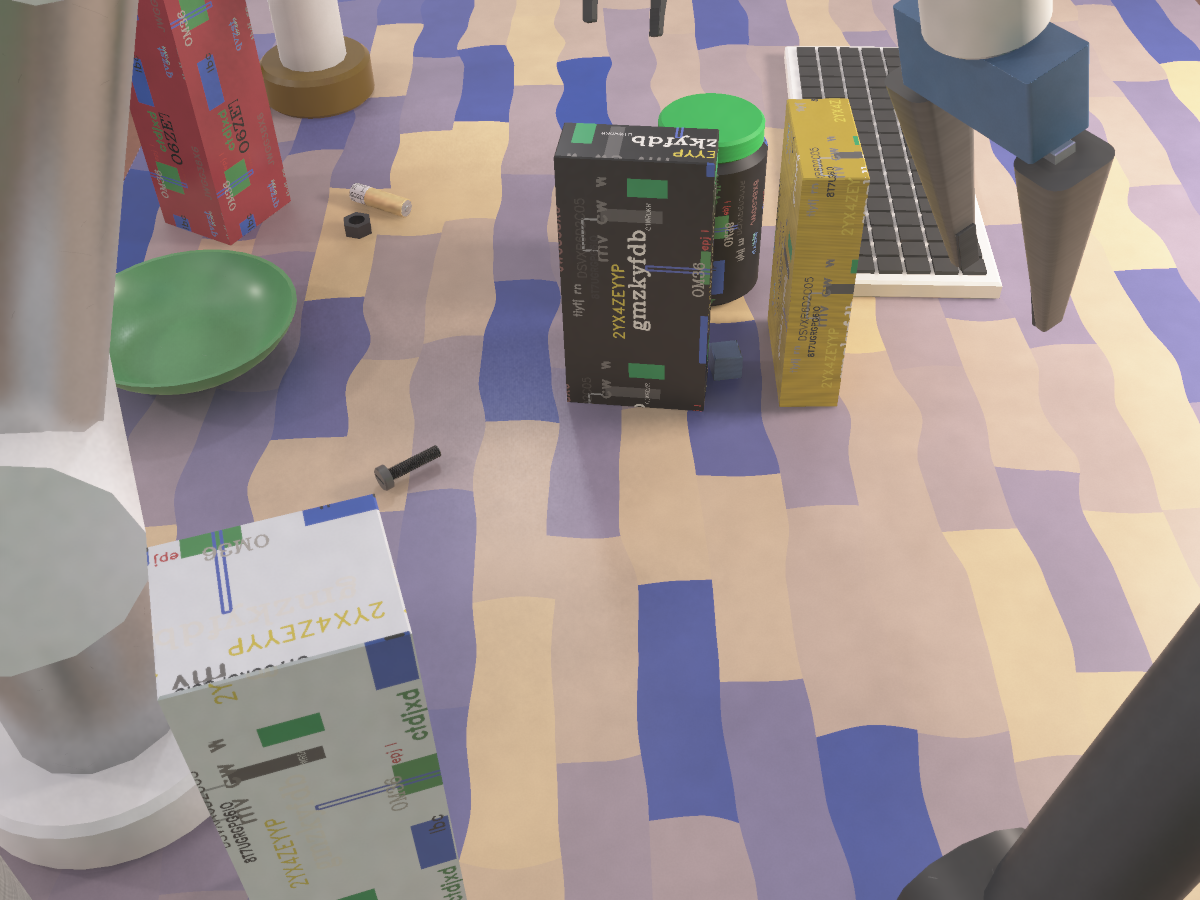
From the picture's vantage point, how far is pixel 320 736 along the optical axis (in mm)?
405

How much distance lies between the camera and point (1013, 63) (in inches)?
20.00

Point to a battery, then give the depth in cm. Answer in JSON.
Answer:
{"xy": [380, 200], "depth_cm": 94.1}

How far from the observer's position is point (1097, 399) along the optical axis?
0.774 metres

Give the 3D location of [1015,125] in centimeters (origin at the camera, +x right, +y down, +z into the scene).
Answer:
(17.6, -13.7, 52.2)

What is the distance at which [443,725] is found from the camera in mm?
611

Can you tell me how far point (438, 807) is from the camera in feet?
1.491

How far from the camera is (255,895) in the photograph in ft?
1.493

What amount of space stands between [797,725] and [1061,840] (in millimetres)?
280

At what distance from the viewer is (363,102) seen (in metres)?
1.075

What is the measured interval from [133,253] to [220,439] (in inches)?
9.18

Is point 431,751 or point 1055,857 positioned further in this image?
point 431,751

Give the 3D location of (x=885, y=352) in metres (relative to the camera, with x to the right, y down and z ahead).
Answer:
(0.188, -0.064, 0.813)

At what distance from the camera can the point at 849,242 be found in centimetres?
69.0

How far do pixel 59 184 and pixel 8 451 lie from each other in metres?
0.098

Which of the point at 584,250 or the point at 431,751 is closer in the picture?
the point at 431,751

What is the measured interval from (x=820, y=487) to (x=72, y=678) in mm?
414
